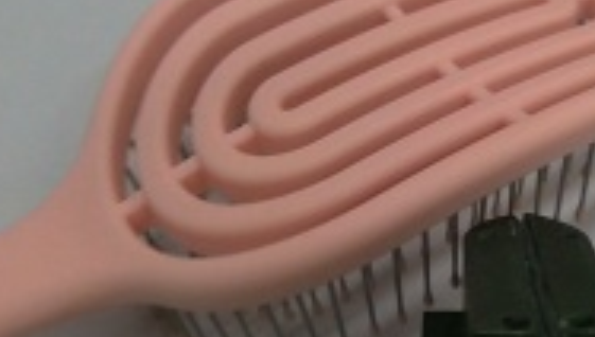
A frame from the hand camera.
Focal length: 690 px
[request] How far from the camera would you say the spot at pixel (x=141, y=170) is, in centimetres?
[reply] 10.0 cm.
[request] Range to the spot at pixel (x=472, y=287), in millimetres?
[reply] 82 mm.
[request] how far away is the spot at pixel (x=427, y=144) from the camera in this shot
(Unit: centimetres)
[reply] 9.2 cm.
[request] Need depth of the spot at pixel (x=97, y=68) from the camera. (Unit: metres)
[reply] 0.165 m.
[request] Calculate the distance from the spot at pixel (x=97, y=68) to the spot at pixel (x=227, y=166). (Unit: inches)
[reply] 3.1 in.
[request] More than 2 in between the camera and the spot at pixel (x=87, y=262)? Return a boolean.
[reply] True
